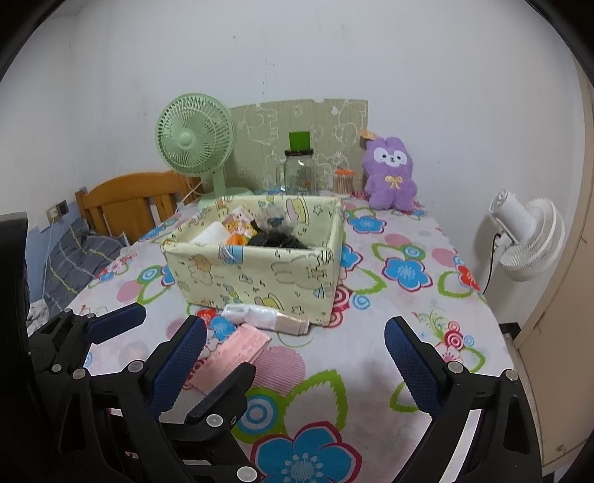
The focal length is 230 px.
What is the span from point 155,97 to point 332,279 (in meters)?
0.895

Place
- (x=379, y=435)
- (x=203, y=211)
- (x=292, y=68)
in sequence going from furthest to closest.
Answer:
(x=292, y=68) > (x=203, y=211) > (x=379, y=435)

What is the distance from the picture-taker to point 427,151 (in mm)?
549

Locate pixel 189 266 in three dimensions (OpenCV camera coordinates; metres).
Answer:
(-0.119, 0.014, 0.237)

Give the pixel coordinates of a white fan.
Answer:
(527, 238)

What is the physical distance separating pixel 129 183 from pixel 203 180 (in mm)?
393

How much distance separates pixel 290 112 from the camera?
0.577 m

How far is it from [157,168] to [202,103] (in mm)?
464

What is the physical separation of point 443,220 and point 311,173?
478mm

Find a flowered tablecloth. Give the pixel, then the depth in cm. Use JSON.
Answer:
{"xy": [365, 344], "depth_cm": 22.1}

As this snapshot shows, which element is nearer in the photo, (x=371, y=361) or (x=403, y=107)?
(x=371, y=361)

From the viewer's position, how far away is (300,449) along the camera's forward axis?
0.441 ft

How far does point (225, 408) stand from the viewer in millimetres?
84

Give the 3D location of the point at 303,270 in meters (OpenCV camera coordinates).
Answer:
(0.007, 0.014, 0.206)

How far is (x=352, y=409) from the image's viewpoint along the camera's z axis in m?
0.162

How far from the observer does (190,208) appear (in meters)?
0.636

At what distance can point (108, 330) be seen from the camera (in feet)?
0.379

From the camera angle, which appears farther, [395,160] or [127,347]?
[395,160]

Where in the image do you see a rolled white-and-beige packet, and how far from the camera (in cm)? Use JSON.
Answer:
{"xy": [266, 318], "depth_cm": 22.8}

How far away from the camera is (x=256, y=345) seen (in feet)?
0.728

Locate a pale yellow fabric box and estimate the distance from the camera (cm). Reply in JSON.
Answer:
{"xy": [260, 275], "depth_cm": 22.1}

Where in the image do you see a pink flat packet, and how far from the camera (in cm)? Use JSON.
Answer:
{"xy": [234, 353], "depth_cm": 21.1}

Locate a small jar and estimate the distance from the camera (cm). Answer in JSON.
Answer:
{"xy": [342, 182], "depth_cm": 58.0}
